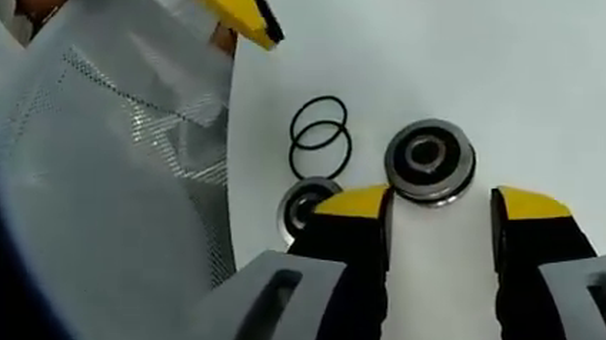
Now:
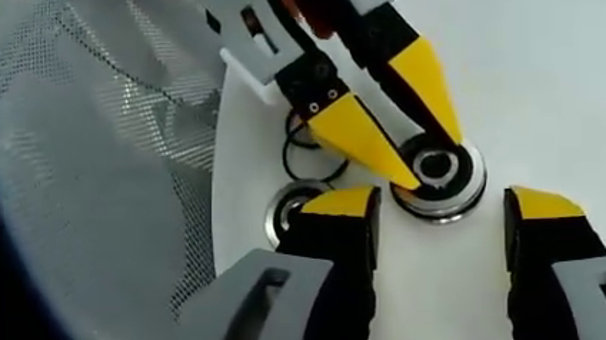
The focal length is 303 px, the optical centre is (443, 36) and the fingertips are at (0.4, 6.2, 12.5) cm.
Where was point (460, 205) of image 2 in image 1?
[452, 186]
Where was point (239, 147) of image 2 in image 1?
[248, 155]
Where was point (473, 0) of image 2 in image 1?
out of view
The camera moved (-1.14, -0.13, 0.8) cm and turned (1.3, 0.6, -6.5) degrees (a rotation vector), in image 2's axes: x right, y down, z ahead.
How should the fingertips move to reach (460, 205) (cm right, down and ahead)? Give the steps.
Match in image 1: (452, 186)
Lens distortion: too large to triangulate
Depth ≈ 10.6 cm
Right of the camera ≈ 0.7 cm
Down from the camera ≈ 6.6 cm
Offset = (right, down, depth) - fingertips = (0.7, 6.6, 10.6) - (0.4, 6.2, 12.5) = (0.3, 0.4, -1.9) cm
Would the fingertips close on that exact spot? yes
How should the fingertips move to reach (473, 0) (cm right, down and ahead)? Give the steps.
Match in image 1: out of view, so can't triangulate
Depth ≈ 25.7 cm
Right of the camera = (x - centre x) × depth / focal length = (473 - 443) × 25.7 / 303 = 2.5 cm
Down from the camera = (y - centre y) × depth / focal length = (0 - 36) × 25.7 / 303 = -3.1 cm
Offset = (right, down, depth) - fingertips = (2.5, -3.1, 25.7) - (0.4, 6.2, 12.5) = (2.1, -9.3, 13.2) cm
Would the fingertips close on that exact spot? no
